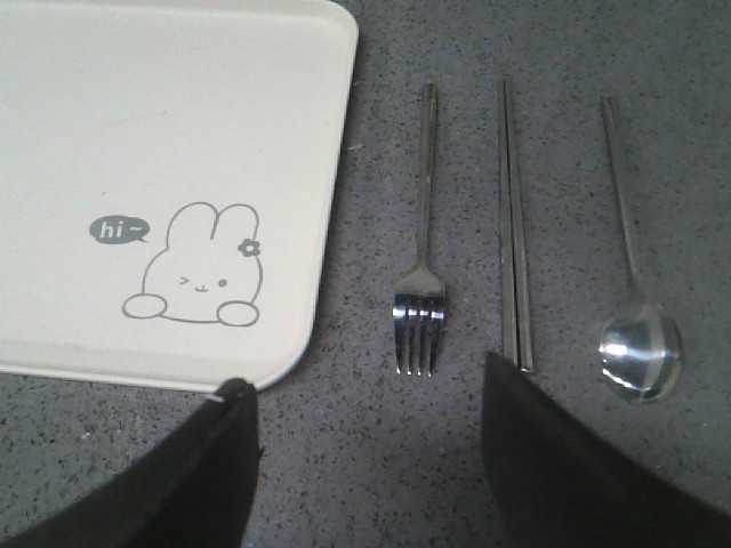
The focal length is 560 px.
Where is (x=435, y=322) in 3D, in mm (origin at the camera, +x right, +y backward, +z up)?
(35, -265, -29)

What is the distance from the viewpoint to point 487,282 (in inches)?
11.16

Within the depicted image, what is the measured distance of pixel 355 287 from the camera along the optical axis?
284mm

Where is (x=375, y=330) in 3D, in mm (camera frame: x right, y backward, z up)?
(6, -272, -34)

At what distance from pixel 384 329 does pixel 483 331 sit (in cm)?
4.8

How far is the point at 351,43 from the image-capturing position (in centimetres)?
35.9

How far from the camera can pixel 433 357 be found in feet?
0.86

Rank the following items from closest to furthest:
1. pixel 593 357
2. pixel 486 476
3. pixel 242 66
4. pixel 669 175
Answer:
pixel 486 476
pixel 593 357
pixel 669 175
pixel 242 66

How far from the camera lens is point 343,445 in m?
0.25

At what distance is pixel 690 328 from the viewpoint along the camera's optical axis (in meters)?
0.27

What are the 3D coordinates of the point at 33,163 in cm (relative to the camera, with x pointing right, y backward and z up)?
(-18.8, -32.5, 5.5)

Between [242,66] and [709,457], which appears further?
[242,66]

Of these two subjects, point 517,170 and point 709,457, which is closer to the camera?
point 709,457

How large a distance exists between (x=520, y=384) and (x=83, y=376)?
22.0cm

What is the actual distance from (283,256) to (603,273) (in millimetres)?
162

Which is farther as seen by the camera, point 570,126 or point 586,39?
point 586,39

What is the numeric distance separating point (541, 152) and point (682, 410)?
0.15 m

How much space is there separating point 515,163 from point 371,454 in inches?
6.98

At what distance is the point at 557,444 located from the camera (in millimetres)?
83

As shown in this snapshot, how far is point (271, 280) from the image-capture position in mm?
285

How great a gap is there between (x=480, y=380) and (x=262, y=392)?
10.1cm

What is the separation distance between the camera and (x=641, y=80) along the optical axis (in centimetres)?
34.8

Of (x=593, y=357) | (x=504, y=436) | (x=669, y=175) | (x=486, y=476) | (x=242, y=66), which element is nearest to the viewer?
(x=504, y=436)
